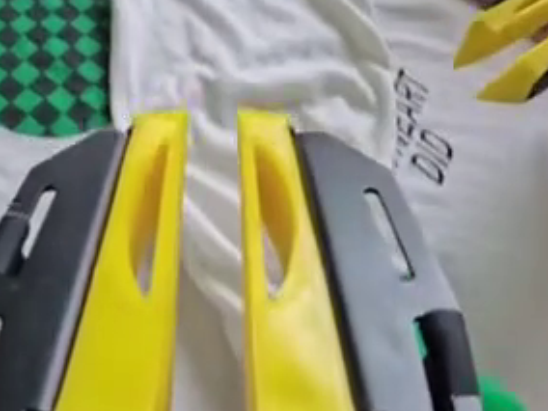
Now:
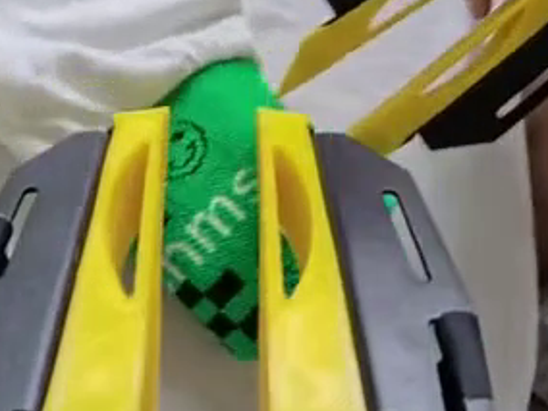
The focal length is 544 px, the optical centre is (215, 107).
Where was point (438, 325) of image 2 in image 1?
on the gripper
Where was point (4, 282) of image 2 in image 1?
on the gripper
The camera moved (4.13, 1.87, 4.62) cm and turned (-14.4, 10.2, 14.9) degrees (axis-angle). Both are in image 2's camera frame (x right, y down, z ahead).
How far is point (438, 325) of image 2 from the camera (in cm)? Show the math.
Same point in image 1: it moves with the camera, so can't triangulate
Estimated depth ≈ 7.4 cm
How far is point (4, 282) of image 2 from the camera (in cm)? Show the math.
Same point in image 1: it moves with the camera, so can't triangulate
Estimated depth ≈ 7.8 cm
